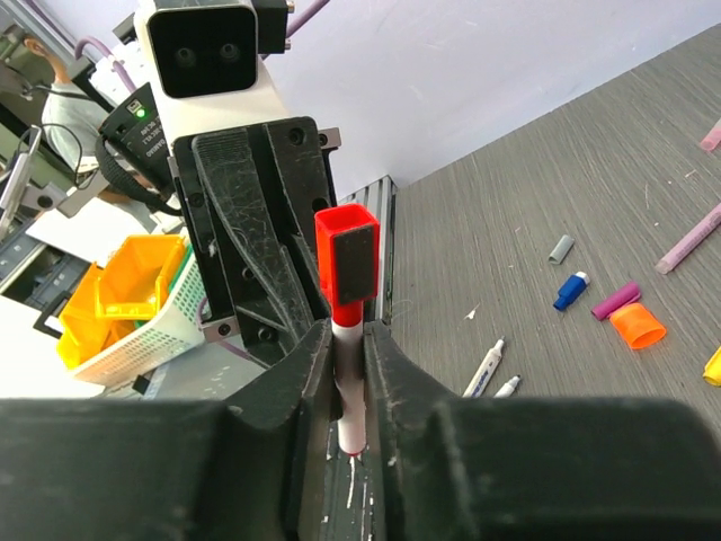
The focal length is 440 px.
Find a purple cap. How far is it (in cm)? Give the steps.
Position in the image: (629, 293)
Endpoints: (594, 317), (638, 287)
Size in the image = sqrt((638 - 594)^2 + (317 - 287)^2) = 53 px
Real size ≈ 4.2 cm
Depth = focal length * real size / size in the image = 440 * 4.2 / 53 = 34.9 cm
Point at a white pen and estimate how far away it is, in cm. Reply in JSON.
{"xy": [491, 360], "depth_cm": 40.3}
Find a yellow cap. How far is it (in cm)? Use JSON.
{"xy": [712, 372], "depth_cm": 29.2}
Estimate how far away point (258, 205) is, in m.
0.176
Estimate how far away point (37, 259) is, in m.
3.618
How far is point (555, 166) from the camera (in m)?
0.543
